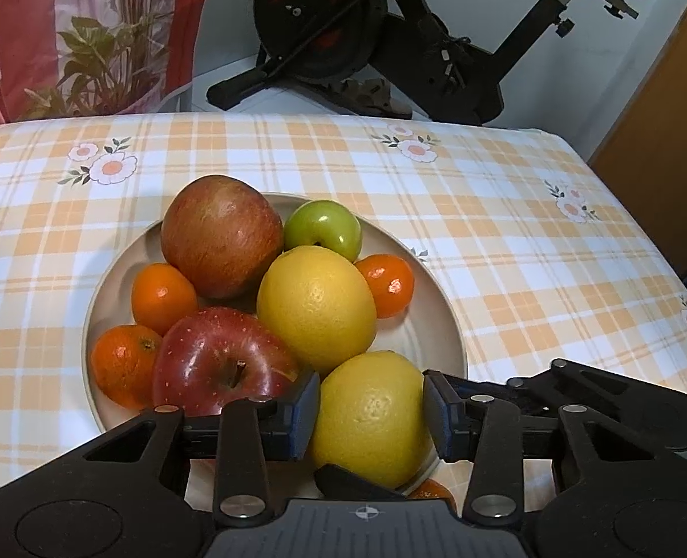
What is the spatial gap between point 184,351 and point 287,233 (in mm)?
102

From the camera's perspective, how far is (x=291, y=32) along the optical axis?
1.16 metres

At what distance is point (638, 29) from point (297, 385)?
135.4 cm

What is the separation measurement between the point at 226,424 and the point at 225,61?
5.037ft

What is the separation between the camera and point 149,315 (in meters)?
0.19

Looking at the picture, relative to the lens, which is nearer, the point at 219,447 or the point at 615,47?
the point at 219,447

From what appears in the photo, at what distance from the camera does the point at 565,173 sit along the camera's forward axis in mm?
439

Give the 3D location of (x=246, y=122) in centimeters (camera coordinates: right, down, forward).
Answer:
(-8.7, -13.8, 35.5)

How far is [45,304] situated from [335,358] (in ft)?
0.57

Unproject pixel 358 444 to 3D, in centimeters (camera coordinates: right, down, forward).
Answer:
(0.5, 6.2, 15.2)

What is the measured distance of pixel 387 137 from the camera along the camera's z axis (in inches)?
15.25

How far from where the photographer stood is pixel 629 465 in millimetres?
60

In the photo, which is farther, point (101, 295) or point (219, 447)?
point (101, 295)

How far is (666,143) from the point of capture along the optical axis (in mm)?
570

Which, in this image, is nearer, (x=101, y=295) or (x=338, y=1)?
(x=101, y=295)

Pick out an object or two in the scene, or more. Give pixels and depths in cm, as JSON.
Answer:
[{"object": "big yellow citrus fruit", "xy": [370, 417], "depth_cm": 15.5}, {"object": "round beige plate", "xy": [433, 315], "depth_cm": 24.2}, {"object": "duller red-green apple", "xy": [222, 235], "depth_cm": 20.0}, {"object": "glossy red apple", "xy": [222, 360], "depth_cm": 15.0}, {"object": "small green apple", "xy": [322, 235], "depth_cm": 22.6}, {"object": "black exercise bike", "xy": [376, 12], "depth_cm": 100.7}]

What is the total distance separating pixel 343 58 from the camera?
1.15 meters

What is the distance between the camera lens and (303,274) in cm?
19.0
